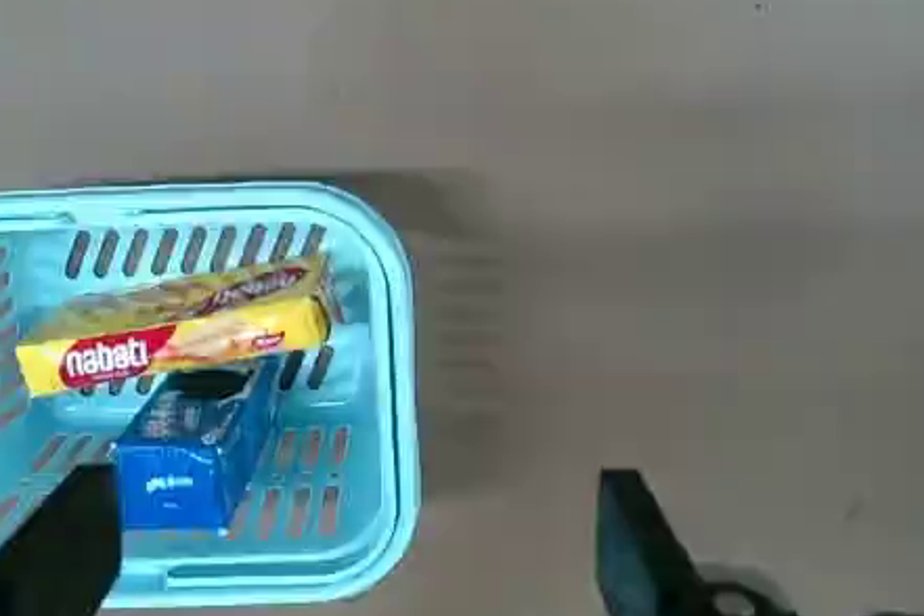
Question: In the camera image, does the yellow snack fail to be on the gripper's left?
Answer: no

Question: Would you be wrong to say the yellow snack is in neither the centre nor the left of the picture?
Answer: yes

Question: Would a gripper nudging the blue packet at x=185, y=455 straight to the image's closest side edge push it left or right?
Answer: left

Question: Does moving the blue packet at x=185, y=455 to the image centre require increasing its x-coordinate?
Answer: yes

